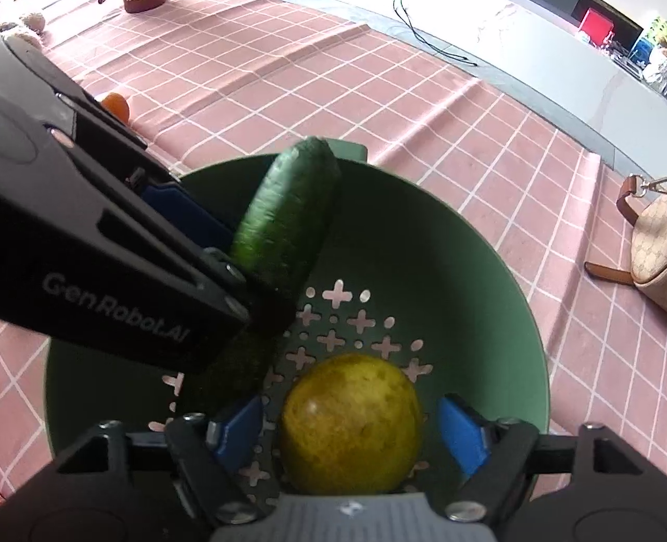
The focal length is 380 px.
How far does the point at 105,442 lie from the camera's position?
0.229ft

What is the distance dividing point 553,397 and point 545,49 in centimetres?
146.8

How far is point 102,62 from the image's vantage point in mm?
354

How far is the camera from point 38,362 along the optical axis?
0.182 metres

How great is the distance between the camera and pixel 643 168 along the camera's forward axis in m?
1.165

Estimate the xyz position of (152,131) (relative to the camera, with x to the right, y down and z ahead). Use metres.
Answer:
(-0.151, -0.119, 0.288)

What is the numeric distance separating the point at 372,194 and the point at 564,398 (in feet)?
0.582

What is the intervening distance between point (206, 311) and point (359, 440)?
0.197 feet

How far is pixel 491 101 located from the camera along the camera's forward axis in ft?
1.265

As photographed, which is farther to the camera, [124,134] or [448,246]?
[448,246]

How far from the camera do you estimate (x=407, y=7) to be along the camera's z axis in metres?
1.345

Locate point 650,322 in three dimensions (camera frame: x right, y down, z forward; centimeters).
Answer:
(27.6, 3.8, 25.6)

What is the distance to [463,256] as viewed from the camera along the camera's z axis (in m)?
0.173

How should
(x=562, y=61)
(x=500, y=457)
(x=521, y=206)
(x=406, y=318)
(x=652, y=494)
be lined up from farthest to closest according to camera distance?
(x=562, y=61) > (x=521, y=206) > (x=406, y=318) > (x=500, y=457) > (x=652, y=494)

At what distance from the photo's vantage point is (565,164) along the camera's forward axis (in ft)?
1.145

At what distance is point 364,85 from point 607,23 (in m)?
1.440

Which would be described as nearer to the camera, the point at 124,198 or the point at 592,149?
the point at 124,198
